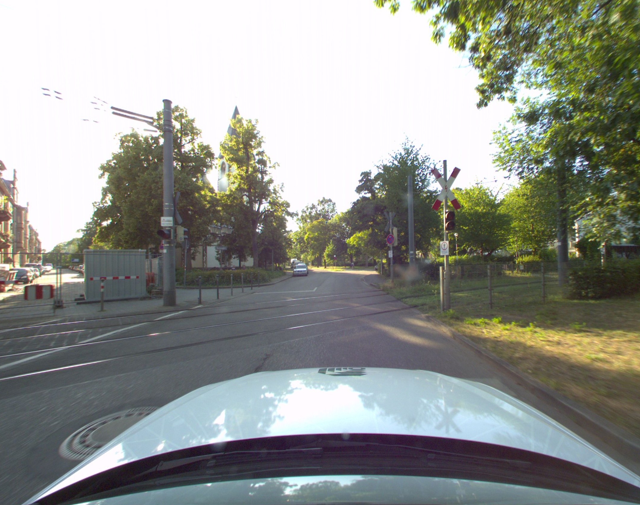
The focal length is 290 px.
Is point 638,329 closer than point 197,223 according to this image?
Yes

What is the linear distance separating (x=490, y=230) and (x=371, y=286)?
49.2 ft

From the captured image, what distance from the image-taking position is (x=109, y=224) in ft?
144

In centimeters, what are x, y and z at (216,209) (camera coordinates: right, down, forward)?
(-978, -399, 2859)

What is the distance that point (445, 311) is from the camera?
708cm

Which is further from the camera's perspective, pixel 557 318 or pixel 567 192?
pixel 567 192

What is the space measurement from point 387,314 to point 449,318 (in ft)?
5.66

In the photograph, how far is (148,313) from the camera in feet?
30.8

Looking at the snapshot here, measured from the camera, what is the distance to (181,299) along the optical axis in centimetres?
1309

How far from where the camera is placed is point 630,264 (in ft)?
33.8

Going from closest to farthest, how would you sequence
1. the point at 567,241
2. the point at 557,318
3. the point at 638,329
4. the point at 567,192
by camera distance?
1. the point at 638,329
2. the point at 557,318
3. the point at 567,192
4. the point at 567,241

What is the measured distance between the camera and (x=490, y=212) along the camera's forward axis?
24.6m

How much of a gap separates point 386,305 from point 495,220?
19.9m

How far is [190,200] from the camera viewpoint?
25.3 m

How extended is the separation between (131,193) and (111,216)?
1636 cm

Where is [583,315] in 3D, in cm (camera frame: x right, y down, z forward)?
(620, 148, 643)

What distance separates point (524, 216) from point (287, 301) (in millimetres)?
30403

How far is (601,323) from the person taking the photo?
18.0ft

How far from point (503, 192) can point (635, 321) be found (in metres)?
30.1

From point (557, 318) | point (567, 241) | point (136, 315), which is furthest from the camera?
point (567, 241)

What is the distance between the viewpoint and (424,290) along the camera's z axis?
1290cm

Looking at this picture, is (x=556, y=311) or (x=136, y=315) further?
(x=136, y=315)

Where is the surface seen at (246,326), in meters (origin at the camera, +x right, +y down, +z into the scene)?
(-1.75, 1.76, 7.09)
